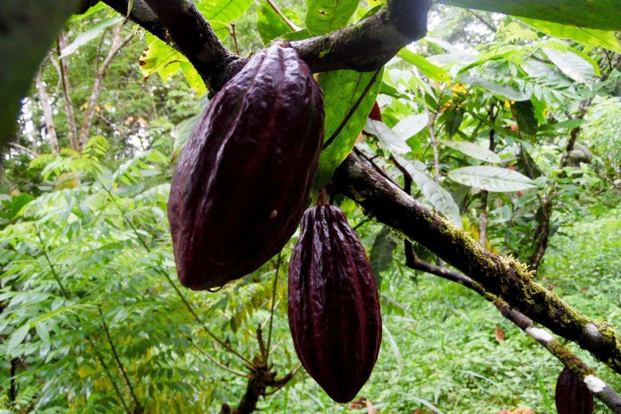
1. Which one is more in the foreground, the large cocoa pod at [246, 171] or the thin twig at [171, 282]? Use a full sentence.
Comparing how far the large cocoa pod at [246, 171] and the thin twig at [171, 282] are from the camera, the nearer is the large cocoa pod.
2. How far is the green leaf at [336, 114] from me, looking through this camera? Use a full sentence.
The z-distance from the camera to the green leaf at [336, 114] is 50.4 cm.
3. Along the viewing direction, how far away is the point at [589, 36]? Use a full sentence.
The picture puts the point at [589, 36] at a depth of 48.5 cm.
4. Give the depth of the point at [545, 201] relative to the camera. Use a full sentence.
The point at [545, 201] sits 139.8 cm from the camera.
5. Would the point at [321, 248] be more than 31 cm from the camera in this shot?
yes
